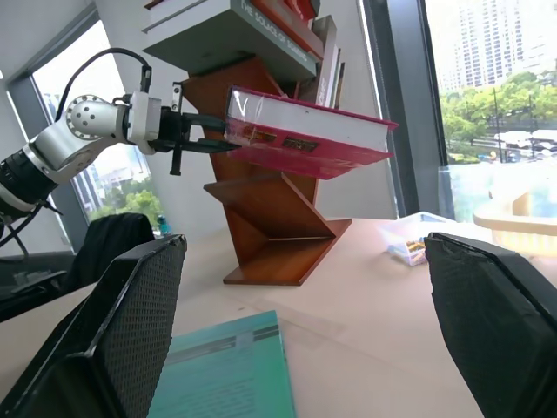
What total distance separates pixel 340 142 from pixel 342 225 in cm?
41.0

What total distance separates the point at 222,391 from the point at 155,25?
0.424 m

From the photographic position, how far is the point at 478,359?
7.3 cm

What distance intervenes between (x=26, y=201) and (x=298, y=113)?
0.359 metres

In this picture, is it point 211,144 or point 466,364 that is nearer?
point 466,364

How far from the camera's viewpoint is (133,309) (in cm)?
6.8

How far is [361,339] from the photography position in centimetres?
35.8

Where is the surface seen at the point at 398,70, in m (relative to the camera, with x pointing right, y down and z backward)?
(0.328, -0.363, -0.904)

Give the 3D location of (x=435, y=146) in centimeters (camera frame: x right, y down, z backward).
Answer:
(47.6, -18.1, -100.8)

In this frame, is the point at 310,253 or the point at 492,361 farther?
the point at 310,253

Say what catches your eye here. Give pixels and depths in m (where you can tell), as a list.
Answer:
- book (305, 134): 0.342 m
- reddish-brown wooden bookshelf (279, 226)

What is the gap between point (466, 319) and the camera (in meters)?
0.077

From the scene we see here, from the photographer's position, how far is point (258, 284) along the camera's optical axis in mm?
553

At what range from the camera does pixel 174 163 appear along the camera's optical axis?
1.441ft

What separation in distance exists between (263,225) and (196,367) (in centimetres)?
35.9

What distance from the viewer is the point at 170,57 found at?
0.461 m

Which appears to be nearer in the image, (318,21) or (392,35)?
(318,21)

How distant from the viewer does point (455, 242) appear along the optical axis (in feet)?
0.279
